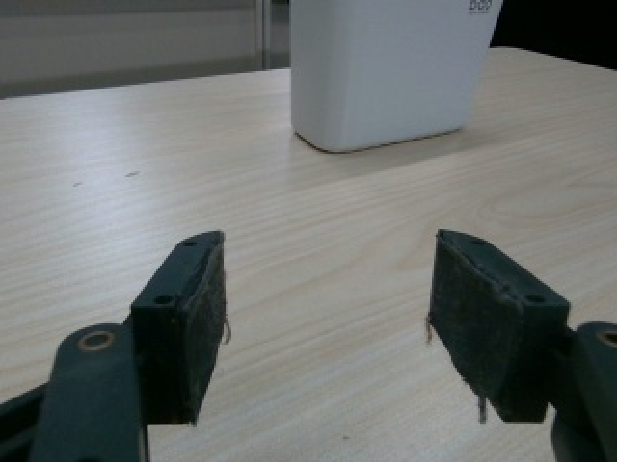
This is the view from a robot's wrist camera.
Input: Distance of pixel (546, 264) from the lens?
Output: about 21.3 centimetres
Input: Estimate how far from the lens pixel (548, 47) is.
Output: about 115.9 centimetres
Input: Depth-wise, pixel (355, 226) or the container seen at (390, 66): which comes first? Not visible? Then just say "none".
Output: pixel (355, 226)
